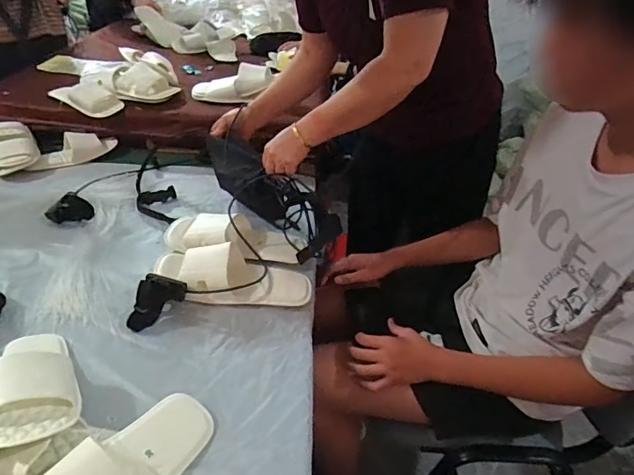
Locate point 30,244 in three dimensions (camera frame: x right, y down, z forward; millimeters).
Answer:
(-545, 13, 827)

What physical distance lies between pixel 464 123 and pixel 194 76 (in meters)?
0.82

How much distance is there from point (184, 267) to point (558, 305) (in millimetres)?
625

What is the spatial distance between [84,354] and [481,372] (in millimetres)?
610

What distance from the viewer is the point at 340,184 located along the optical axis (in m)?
1.20

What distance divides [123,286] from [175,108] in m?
0.61

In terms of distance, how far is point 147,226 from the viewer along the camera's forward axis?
898 millimetres

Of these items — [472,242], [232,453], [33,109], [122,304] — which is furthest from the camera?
[33,109]

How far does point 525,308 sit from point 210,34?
1458mm

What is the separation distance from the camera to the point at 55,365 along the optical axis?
0.56 meters

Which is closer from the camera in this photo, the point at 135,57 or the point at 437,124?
the point at 437,124

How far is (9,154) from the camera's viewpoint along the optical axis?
39.21 inches

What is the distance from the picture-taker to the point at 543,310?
2.383 ft

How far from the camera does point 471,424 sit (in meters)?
0.87

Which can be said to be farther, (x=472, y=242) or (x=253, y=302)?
(x=472, y=242)

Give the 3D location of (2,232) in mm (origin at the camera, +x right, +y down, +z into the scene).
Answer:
(-608, -9, 841)

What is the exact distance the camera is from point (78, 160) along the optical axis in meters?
1.07

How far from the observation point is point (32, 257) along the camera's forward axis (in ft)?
2.58

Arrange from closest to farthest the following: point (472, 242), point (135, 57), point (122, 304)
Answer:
point (122, 304) → point (472, 242) → point (135, 57)

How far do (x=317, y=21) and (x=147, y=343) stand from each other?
2.278 feet

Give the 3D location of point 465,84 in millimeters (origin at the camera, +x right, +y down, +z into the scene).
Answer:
(314, -323, 927)

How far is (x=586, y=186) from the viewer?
0.64 meters
